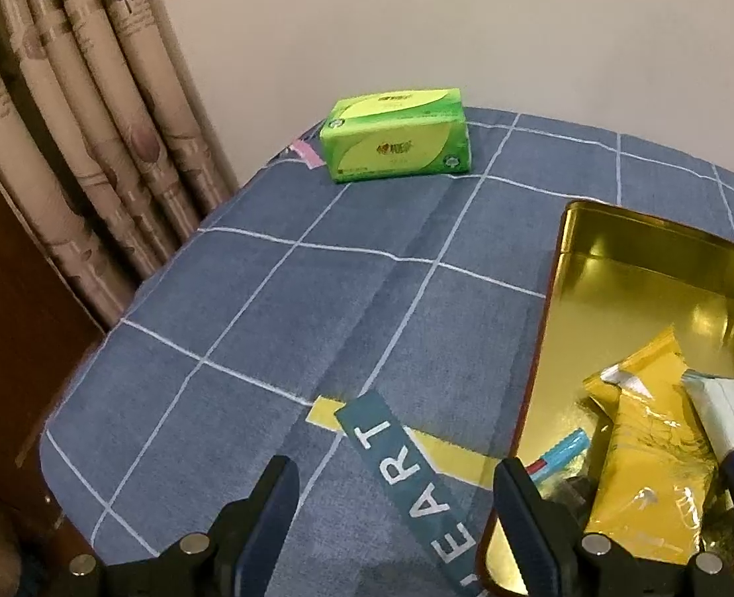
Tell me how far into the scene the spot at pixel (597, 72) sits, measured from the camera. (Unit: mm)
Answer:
About 363 mm
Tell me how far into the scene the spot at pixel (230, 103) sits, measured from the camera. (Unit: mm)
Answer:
About 684 mm
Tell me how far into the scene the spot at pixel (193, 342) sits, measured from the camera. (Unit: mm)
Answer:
About 284 mm
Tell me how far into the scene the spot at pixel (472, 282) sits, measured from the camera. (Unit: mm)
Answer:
About 266 mm
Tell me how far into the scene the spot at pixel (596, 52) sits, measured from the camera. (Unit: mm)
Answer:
About 347 mm
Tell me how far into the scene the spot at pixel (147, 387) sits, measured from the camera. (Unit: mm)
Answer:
About 263 mm
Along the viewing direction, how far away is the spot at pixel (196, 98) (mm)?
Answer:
About 712 mm
